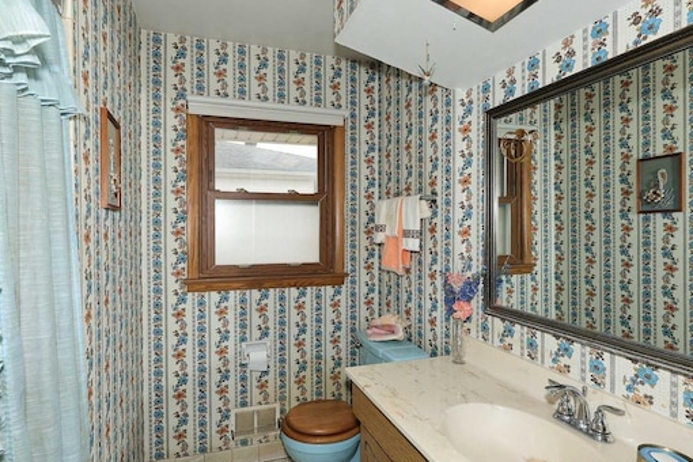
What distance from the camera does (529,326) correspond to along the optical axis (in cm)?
138

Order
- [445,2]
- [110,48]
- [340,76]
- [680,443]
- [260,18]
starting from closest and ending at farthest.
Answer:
[680,443] < [445,2] < [110,48] < [260,18] < [340,76]

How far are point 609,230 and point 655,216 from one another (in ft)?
0.46

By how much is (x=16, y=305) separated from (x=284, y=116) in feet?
6.64

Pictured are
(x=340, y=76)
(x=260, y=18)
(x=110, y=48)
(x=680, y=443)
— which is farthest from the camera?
(x=340, y=76)

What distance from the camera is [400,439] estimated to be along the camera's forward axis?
1.18 m

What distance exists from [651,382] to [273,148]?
2297 millimetres

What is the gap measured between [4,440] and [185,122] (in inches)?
81.5

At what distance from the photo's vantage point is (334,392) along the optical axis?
104 inches

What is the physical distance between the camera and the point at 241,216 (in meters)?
2.56

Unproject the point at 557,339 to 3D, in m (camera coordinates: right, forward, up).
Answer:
(0.71, 1.26, -0.36)

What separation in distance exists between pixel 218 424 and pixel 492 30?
8.40 ft

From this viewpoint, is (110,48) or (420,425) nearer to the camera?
(420,425)

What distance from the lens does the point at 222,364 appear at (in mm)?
2445

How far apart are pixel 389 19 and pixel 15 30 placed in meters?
1.13

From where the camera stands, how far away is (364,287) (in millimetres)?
2725

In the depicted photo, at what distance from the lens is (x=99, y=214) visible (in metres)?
1.45

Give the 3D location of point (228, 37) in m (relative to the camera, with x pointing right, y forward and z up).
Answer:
(-0.71, 2.45, 1.17)

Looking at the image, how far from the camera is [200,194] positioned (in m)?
2.45

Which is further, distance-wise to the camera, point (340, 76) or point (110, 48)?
point (340, 76)

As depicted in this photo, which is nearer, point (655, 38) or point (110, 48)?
point (655, 38)

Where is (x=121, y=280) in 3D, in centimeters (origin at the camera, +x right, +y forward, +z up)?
(-102, 181, -23)

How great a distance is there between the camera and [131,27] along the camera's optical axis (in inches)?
83.5
